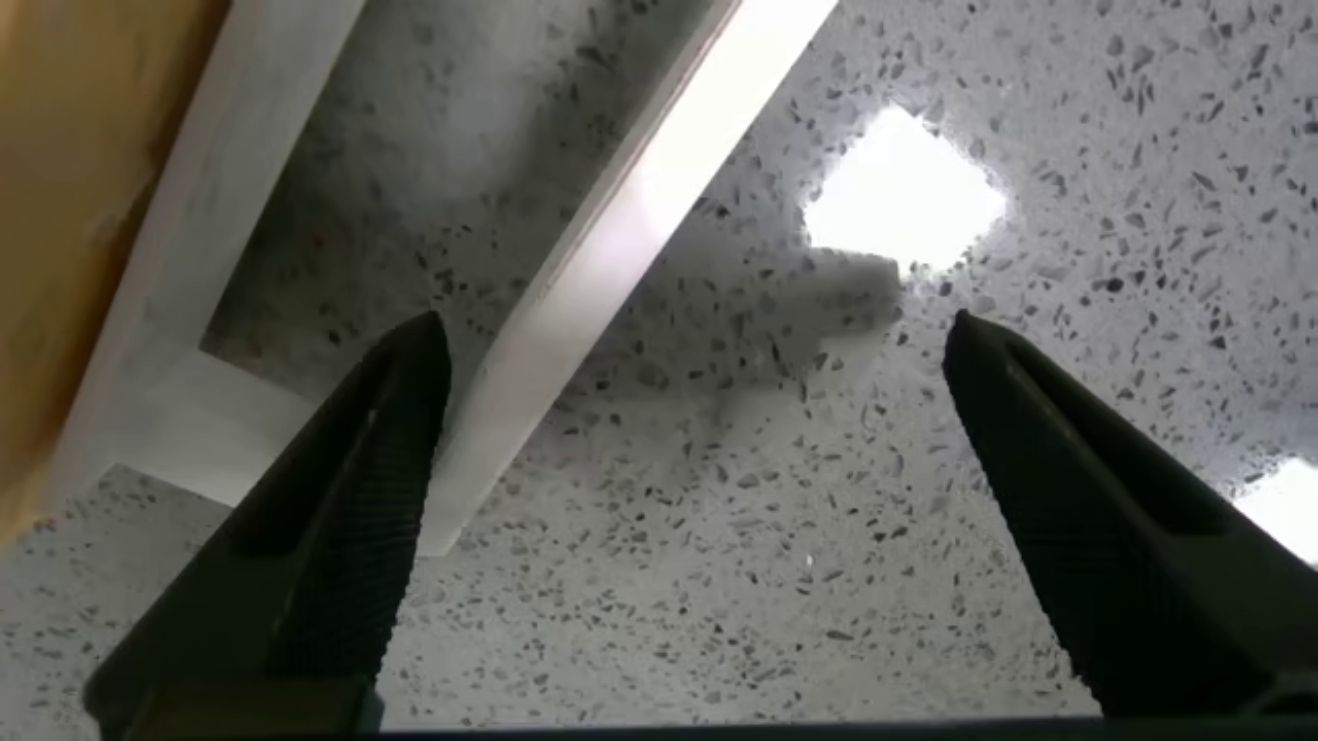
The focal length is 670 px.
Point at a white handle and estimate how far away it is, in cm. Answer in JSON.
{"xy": [616, 227], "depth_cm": 9.3}
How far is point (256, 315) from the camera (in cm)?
13.4
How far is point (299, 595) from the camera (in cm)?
6.9
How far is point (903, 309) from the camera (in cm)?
14.1
